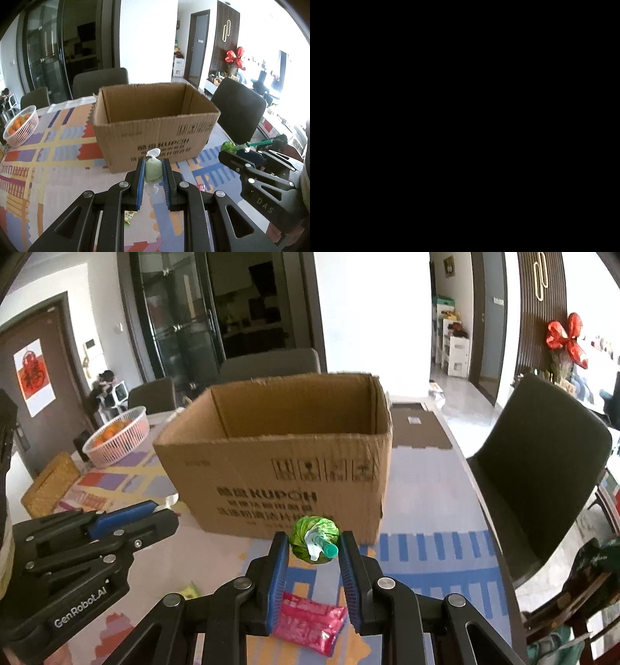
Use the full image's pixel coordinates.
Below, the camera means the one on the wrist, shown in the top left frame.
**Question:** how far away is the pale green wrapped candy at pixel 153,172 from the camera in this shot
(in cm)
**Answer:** Its depth is about 11cm.

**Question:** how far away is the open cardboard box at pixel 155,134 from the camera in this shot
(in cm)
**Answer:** Its depth is about 19cm.

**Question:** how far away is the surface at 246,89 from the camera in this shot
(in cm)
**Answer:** Its depth is about 53cm.

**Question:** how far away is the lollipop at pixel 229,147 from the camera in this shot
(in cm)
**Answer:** Its depth is about 14cm.

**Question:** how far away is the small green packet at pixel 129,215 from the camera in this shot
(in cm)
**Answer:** Its depth is about 18cm.

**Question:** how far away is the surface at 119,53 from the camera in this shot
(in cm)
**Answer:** Its depth is about 101cm.

